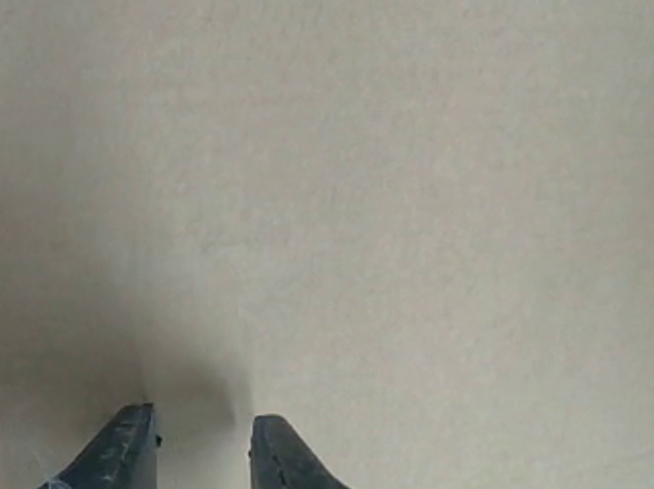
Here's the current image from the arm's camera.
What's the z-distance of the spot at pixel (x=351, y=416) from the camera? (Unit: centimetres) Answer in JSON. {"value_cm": 16.8}
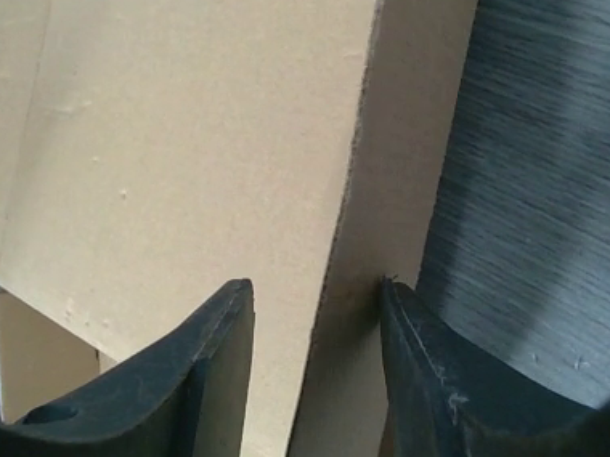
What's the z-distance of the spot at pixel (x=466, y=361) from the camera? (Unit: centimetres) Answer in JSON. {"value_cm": 9.3}
